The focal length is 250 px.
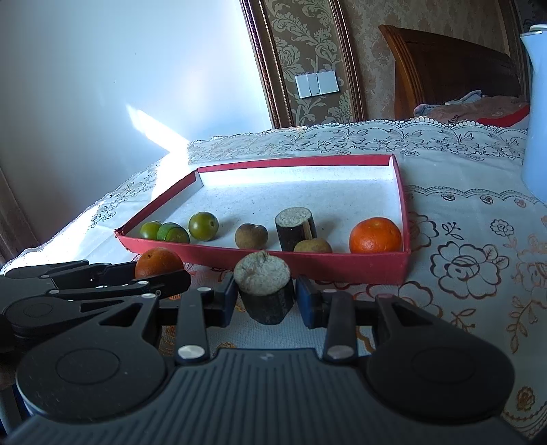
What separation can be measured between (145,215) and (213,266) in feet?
0.535

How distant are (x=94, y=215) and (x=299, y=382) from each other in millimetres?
582

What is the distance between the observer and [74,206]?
87.4 cm

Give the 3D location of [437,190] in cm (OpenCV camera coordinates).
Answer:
(20.7, -3.3, 25.7)

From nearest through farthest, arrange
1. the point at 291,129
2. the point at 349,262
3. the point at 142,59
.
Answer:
the point at 349,262
the point at 291,129
the point at 142,59

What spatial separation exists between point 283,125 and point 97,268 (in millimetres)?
849

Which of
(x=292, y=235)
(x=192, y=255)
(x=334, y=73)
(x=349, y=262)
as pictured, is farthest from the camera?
(x=334, y=73)

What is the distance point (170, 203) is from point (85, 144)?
75.8 centimetres

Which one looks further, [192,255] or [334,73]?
[334,73]

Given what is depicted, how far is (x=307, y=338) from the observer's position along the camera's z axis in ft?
0.518

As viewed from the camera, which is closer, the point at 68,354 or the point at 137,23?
the point at 68,354

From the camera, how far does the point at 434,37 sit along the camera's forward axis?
0.891 m

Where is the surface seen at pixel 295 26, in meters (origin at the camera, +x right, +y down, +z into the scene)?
(0.108, -0.709, 0.754)

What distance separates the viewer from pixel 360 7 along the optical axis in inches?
31.47

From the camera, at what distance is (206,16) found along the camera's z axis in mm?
707

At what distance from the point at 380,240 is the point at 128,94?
0.974 m

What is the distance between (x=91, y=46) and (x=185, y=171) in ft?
2.426

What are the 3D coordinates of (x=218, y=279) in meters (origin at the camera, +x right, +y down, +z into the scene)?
(-0.044, 0.057, 0.227)

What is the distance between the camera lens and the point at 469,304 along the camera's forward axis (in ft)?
0.428

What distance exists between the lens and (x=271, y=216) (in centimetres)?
29.7

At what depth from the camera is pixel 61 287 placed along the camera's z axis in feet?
0.462

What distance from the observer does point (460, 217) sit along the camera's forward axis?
20.7 cm

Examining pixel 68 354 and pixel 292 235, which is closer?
pixel 68 354
